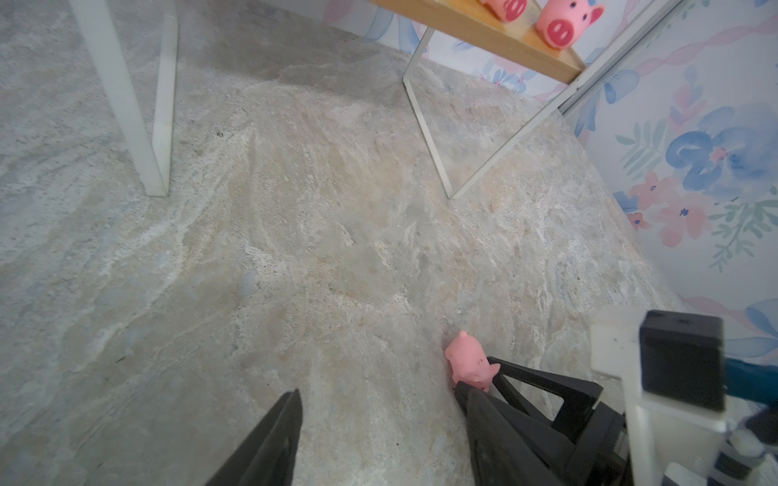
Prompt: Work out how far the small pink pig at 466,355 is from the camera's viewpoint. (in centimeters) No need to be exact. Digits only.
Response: 22

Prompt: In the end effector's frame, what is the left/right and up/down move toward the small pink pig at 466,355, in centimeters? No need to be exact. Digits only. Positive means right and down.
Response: [7, 8]

